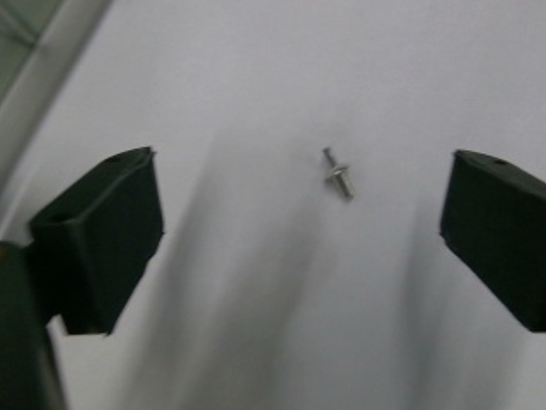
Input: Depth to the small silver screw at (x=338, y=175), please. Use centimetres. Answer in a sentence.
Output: The small silver screw at (x=338, y=175) appears at a camera distance of 13.3cm.
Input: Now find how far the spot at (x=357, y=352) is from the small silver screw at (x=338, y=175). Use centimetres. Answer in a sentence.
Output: The distance separating the small silver screw at (x=338, y=175) and the spot at (x=357, y=352) is roughly 6.2cm.
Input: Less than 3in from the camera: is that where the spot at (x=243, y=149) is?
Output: No
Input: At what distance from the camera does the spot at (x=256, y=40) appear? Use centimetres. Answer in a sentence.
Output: The spot at (x=256, y=40) has a depth from the camera of 13.6cm.
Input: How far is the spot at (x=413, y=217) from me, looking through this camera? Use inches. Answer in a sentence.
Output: The spot at (x=413, y=217) lies at roughly 5.3in from the camera.
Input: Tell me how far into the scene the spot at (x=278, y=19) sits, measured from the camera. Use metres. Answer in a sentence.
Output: The depth of the spot at (x=278, y=19) is 0.137m.
